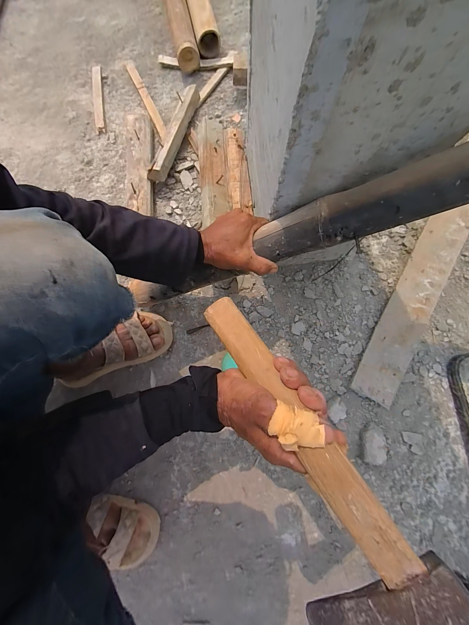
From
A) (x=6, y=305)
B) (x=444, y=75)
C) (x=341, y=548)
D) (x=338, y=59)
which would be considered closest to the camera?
(x=6, y=305)

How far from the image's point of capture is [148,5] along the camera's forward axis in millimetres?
756

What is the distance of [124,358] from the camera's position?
520 millimetres

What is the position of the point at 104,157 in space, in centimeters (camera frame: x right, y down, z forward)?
(-35.6, -42.4, 67.3)

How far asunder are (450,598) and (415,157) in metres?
0.412

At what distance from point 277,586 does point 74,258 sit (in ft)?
2.155

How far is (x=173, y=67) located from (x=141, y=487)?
1.088m

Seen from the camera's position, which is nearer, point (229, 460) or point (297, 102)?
point (297, 102)

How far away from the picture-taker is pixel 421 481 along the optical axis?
0.492 metres

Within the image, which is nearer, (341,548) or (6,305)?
(6,305)

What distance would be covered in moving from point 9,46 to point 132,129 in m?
0.534

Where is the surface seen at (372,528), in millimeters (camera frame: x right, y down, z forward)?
(110, 173, 196)

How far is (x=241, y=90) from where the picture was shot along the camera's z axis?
685mm

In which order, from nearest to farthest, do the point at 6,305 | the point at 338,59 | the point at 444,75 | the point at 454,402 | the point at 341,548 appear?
the point at 6,305, the point at 338,59, the point at 444,75, the point at 341,548, the point at 454,402

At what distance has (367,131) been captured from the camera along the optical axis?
25.2 centimetres

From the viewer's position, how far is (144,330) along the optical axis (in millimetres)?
528

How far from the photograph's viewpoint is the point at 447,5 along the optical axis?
16.3cm

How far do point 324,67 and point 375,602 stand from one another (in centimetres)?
40.6

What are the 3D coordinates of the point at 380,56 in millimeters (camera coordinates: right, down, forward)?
(111, -195, 187)

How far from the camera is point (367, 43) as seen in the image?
17.8 cm

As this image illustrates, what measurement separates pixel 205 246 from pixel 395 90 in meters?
0.257

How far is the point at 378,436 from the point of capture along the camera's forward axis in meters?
0.483

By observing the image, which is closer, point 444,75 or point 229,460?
point 444,75
